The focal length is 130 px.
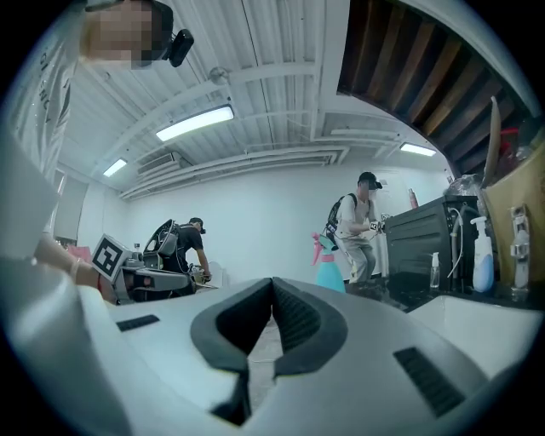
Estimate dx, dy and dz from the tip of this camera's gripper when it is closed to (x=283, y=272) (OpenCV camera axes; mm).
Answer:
(186, 847, 1883)

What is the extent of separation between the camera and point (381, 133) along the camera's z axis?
1.512m

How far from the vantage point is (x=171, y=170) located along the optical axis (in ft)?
7.354

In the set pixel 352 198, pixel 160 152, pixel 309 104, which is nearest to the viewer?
pixel 352 198

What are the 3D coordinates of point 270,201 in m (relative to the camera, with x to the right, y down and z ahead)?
(-0.032, -0.280, 2.318)

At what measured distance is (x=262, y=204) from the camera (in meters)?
2.325

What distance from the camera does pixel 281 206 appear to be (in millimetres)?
2264

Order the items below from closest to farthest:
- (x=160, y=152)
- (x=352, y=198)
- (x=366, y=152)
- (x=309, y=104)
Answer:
1. (x=352, y=198)
2. (x=309, y=104)
3. (x=160, y=152)
4. (x=366, y=152)

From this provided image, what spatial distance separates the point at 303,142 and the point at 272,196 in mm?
1148

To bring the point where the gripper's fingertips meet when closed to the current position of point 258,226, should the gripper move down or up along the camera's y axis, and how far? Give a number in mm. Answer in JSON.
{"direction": "down", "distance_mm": 111}

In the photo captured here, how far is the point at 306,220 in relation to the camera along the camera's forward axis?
2.142m

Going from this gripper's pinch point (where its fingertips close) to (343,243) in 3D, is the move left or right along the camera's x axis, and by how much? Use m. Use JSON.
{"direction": "right", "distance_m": 0.809}

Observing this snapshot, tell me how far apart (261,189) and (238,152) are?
2.969ft

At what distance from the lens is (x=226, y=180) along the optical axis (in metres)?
2.565

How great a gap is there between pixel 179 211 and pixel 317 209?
2948mm

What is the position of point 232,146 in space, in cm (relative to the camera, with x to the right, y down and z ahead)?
(-73.7, -133.1, 218.5)

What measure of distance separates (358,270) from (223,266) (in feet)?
6.796

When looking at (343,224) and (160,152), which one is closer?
(343,224)

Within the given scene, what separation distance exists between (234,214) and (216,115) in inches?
63.87

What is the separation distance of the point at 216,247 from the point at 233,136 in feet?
6.617

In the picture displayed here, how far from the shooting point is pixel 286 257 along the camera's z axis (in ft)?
6.694

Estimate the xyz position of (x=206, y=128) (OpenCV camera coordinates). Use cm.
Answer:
(-95.2, -128.8, 153.2)

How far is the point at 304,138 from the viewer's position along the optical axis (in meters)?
2.074

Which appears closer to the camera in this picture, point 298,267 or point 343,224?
point 343,224

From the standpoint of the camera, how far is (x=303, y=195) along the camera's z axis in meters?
2.257

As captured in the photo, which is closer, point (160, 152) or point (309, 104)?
point (309, 104)

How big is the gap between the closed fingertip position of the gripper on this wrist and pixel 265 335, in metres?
1.825
